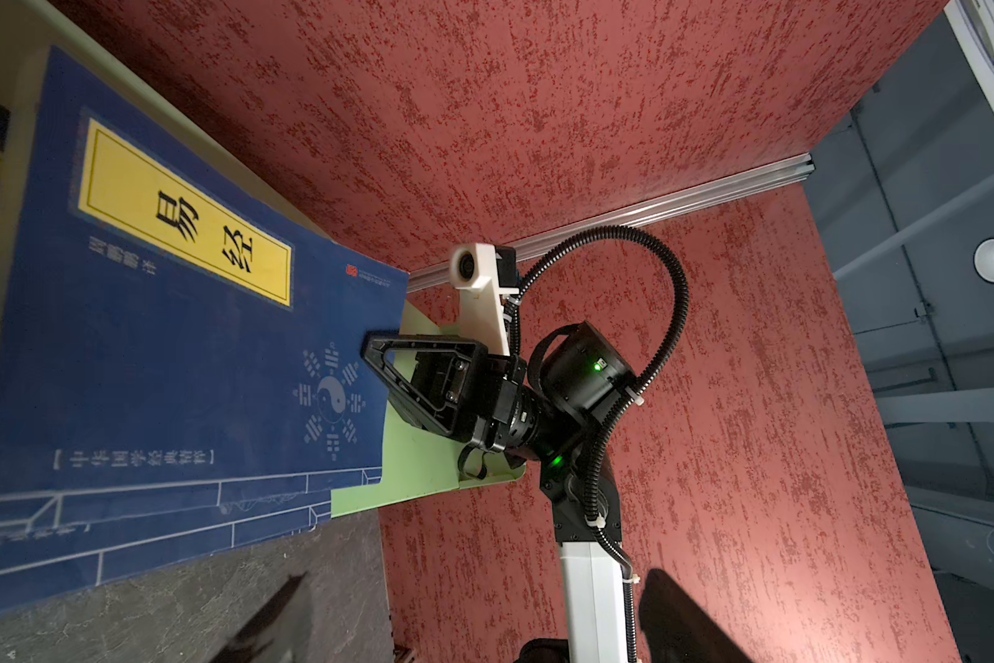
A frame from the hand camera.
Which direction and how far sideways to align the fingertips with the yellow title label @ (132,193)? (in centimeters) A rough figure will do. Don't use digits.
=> eleven centimetres to the left
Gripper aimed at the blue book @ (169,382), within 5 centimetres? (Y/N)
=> N
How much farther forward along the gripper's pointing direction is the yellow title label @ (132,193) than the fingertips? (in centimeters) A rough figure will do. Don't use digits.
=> eight centimetres
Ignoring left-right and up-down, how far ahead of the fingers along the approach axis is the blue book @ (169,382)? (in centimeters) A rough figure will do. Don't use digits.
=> six centimetres
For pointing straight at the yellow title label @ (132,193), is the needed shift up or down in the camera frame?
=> up
